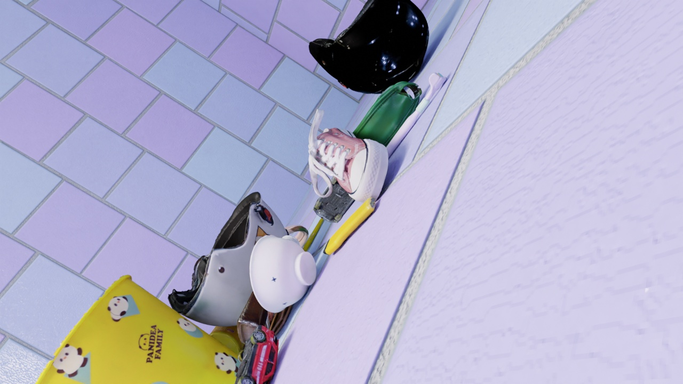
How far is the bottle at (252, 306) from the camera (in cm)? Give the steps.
Edges: (297, 239), (243, 344)
Real span across the line of sight: about 19.1 cm
Apparent span = sqrt((297 - 243)^2 + (344 - 239)^2) = 118 px
Focal length: about 490 px
Distance = focal length * real span / apparent span = 490 * 19.1 / 118 = 79.3 cm
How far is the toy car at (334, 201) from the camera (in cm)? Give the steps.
Edges: (320, 217), (345, 191)
Real span across the line of sight: about 6.3 cm
Apparent span = sqrt((345 - 320)^2 + (217 - 191)^2) = 36 px
Distance = focal length * real span / apparent span = 490 * 6.3 / 36 = 85.8 cm
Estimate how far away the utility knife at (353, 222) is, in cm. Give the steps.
Edges: (374, 200), (324, 253)
Real span across the line of sight: about 10.0 cm
Apparent span = sqrt((374 - 324)^2 + (253 - 200)^2) = 73 px
Distance = focal length * real span / apparent span = 490 * 10.0 / 73 = 67.1 cm
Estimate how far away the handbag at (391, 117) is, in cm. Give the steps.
Edges: (413, 82), (368, 138)
Real span across the line of sight: about 12.0 cm
Apparent span = sqrt((413 - 368)^2 + (138 - 82)^2) = 72 px
Distance = focal length * real span / apparent span = 490 * 12.0 / 72 = 81.7 cm
